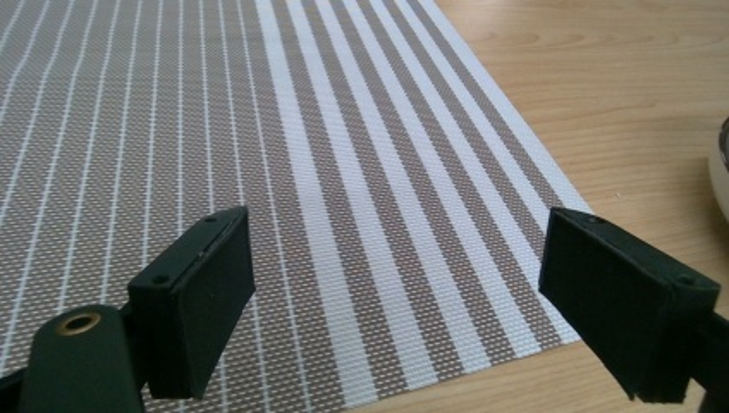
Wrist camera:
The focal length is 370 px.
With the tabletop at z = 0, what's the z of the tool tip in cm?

4.4

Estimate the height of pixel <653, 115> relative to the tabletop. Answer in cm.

0.0

